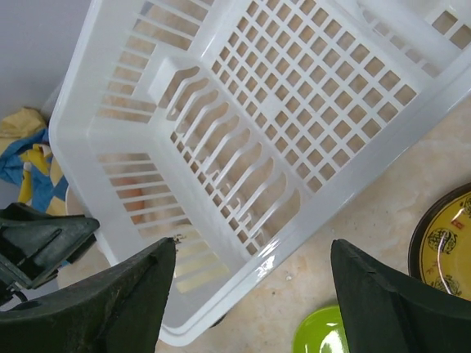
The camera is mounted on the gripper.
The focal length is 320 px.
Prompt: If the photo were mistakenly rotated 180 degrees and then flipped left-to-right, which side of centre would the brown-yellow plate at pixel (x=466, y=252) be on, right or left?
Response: Right.

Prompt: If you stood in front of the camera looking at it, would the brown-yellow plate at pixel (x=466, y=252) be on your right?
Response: No.

